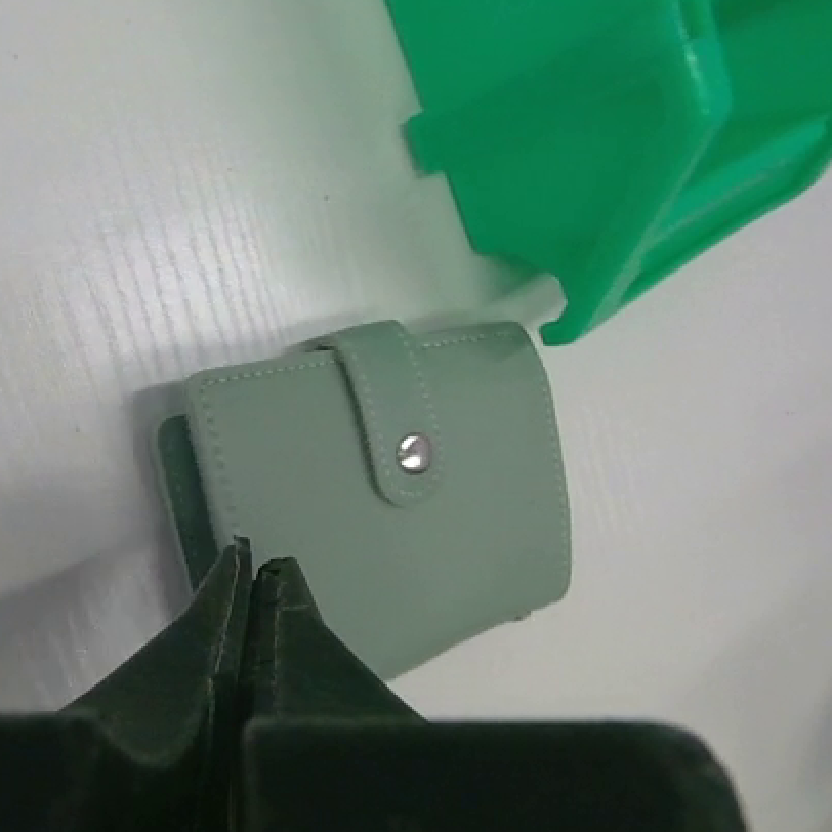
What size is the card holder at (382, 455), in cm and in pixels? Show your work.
Real size ≈ 7.8 cm
Edges: (327, 340), (422, 660)
Apparent size = √((422 - 327)² + (660 - 340)²) = 334 px
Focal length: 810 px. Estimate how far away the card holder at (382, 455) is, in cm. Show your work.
Distance from the camera = focal length · real size / apparent size = 810 · 7.8 / 334 = 18.9 cm
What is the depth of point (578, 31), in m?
0.151
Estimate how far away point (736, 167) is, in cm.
19.9
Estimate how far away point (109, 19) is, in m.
0.164
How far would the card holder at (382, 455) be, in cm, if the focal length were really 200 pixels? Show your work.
Distance from the camera = focal length · real size / apparent size = 200 · 7.8 / 334 = 4.7 cm
